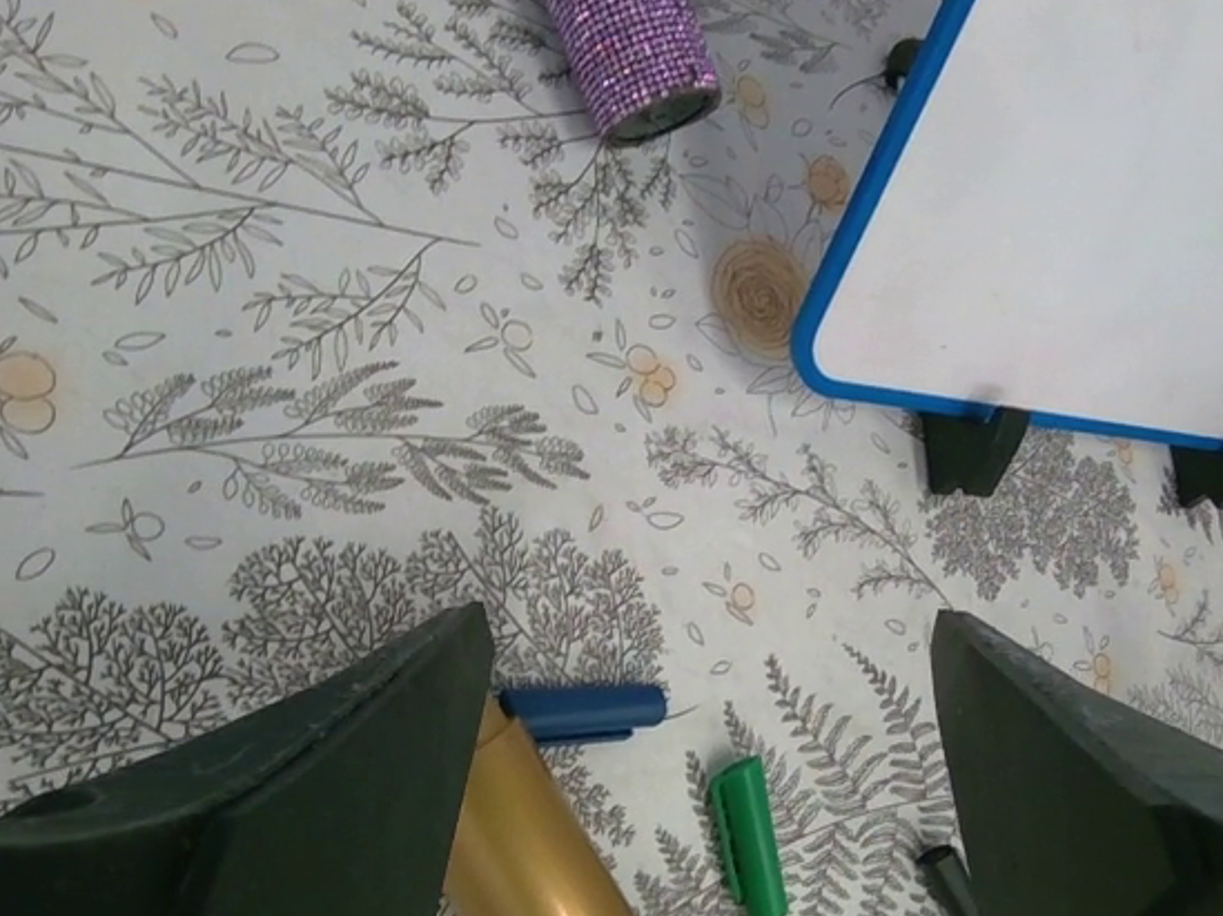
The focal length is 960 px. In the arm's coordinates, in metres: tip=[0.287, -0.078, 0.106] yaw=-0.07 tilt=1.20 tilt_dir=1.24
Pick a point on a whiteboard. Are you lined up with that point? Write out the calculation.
Whiteboard: at (1210, 157)
Where the gripper would land if lowered vertically: (488, 675)
Error right in the image ≈ 0.175 m
Error up in the image ≈ 0.152 m
Image right, in the arm's axes = (cos(yaw), sin(yaw)) = (cos(-0.07), sin(-0.07)) = (0.998, -0.070)
Image up, in the arm's axes = (-sin(yaw), cos(yaw)) = (0.070, 0.998)
Move = error right * image right + error up * image up = 0.175 * (0.998, -0.070) + 0.152 * (0.070, 0.998) = (0.185, 0.139) m
Target = tip + move = (0.287, -0.078) + (0.185, 0.139) = (0.472, 0.061) m
Length of the move = sqrt(0.185^2 + 0.139^2) = 0.231 m
Lined up (within 0.02 m)? 0.231 >= 0.02, so no
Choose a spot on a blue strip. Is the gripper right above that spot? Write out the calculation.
Blue strip: at (809, 328)
Where the gripper would land if lowered vertically: (488, 675)
Error right in the image ≈ 0.071 m
Error up in the image ≈ 0.094 m
Image right, in the arm's axes = (cos(yaw), sin(yaw)) = (cos(-0.07), sin(-0.07)) = (0.998, -0.070)
Image up, in the arm's axes = (-sin(yaw), cos(yaw)) = (0.070, 0.998)
Move = error right * image right + error up * image up = 0.071 * (0.998, -0.070) + 0.094 * (0.070, 0.998) = (0.077, 0.089) m
Target = tip + move = (0.287, -0.078) + (0.077, 0.089) = (0.364, 0.011) m
Length of the move = sqrt(0.077^2 + 0.089^2) = 0.118 m
Lined up (within 0.02 m)? 0.118 >= 0.02, so no
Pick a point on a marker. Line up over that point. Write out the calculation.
Marker: at (738, 790)
Where the gripper would land if lowered vertically: (488, 675)
Error right in the image ≈ 0.066 m
Error up in the image ≈ -0.026 m
Image right, in the arm's axes = (cos(yaw), sin(yaw)) = (cos(-0.07), sin(-0.07)) = (0.998, -0.070)
Image up, in the arm's axes = (-sin(yaw), cos(yaw)) = (0.070, 0.998)
Move = error right * image right + error up * image up = 0.066 * (0.998, -0.070) + (-0.026) * (0.070, 0.998) = (0.064, -0.031) m
Target = tip + move = (0.287, -0.078) + (0.064, -0.031) = (0.351, -0.109) m
Length of the move = sqrt(0.064^2 + (-0.031)^2) = 0.071 m
Lined up before moving (within 0.02 m)? 0.071 >= 0.02, so no
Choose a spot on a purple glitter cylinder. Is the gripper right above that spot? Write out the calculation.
Purple glitter cylinder: at (627, 23)
Where the gripper would land if lowered vertically: (488, 675)
Error right in the image ≈ 0.013 m
Error up in the image ≈ 0.164 m
Image right, in the arm's axes = (cos(yaw), sin(yaw)) = (cos(-0.07), sin(-0.07)) = (0.998, -0.070)
Image up, in the arm's axes = (-sin(yaw), cos(yaw)) = (0.070, 0.998)
Move = error right * image right + error up * image up = 0.013 * (0.998, -0.070) + 0.164 * (0.070, 0.998) = (0.024, 0.163) m
Target = tip + move = (0.287, -0.078) + (0.024, 0.163) = (0.311, 0.085) m
Length of the move = sqrt(0.024^2 + 0.163^2) = 0.165 m
Lined up (within 0.02 m)? 0.165 >= 0.02, so no
